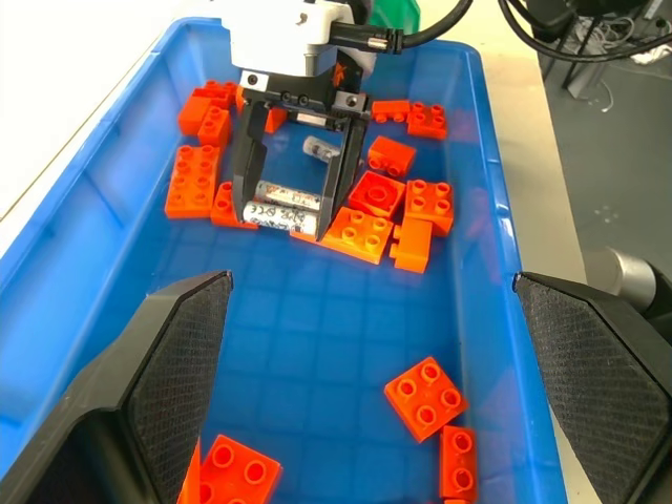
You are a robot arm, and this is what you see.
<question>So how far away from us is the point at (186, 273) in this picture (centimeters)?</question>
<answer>Around 24.2 centimeters.</answer>
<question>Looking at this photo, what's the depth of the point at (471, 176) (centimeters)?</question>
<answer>About 23.9 centimeters.</answer>
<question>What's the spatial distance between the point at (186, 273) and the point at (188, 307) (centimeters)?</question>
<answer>Best guess: 17.8 centimeters.</answer>
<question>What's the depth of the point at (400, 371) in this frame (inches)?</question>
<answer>Roughly 8.4 inches from the viewpoint.</answer>
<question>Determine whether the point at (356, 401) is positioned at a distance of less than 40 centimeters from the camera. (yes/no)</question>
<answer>Yes</answer>
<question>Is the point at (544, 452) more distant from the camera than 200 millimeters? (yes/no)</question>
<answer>No</answer>
